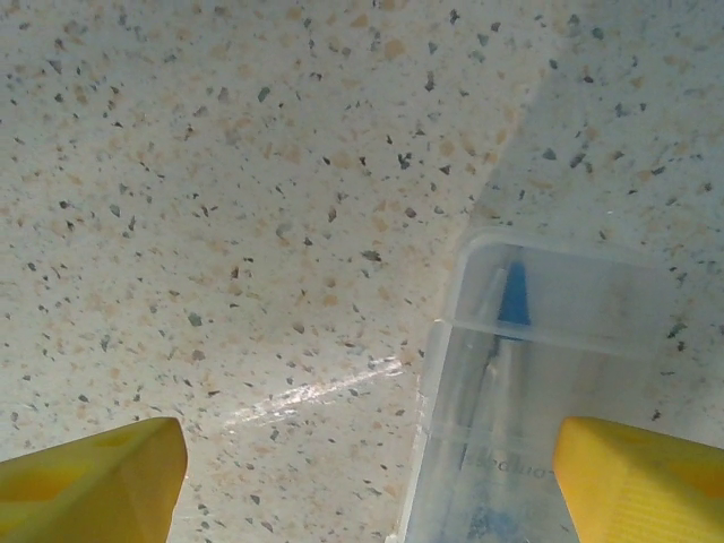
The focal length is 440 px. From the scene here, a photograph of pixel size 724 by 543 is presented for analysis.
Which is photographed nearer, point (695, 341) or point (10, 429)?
point (695, 341)

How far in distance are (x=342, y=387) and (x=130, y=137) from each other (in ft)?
0.263

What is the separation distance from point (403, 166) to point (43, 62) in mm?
87

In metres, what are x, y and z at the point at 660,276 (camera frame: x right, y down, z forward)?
(0.066, 0.000, 0.097)

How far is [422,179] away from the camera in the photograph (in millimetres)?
99

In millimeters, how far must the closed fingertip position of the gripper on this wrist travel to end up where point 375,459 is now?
32

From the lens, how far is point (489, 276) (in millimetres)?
102

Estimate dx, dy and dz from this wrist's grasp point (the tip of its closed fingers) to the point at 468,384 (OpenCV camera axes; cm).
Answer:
(2.5, -0.8, 1.6)

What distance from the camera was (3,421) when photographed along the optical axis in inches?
5.30

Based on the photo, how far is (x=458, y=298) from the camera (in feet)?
0.343

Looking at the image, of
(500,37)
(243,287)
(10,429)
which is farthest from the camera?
(10,429)

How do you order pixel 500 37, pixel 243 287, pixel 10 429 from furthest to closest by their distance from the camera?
pixel 10 429 → pixel 243 287 → pixel 500 37

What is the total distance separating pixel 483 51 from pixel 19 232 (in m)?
0.123

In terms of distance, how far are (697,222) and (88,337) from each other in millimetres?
153

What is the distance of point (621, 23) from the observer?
85 millimetres

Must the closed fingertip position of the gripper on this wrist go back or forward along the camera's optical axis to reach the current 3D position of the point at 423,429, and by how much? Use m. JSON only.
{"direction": "forward", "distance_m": 0.023}

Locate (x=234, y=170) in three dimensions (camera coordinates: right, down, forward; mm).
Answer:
(-30, -25, 103)

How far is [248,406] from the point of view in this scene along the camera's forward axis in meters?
0.121

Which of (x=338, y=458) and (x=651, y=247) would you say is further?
(x=338, y=458)

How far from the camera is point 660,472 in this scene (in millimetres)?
66

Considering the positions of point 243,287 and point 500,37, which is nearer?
point 500,37

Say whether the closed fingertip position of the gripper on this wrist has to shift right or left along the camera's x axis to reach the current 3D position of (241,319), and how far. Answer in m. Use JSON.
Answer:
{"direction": "left", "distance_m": 0.033}

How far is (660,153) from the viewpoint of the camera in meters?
0.091

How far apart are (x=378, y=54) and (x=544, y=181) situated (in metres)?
0.045

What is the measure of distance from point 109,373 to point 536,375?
115mm

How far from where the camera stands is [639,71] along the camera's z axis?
0.087 meters

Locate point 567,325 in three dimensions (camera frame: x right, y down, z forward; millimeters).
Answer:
(47, 11, 102)
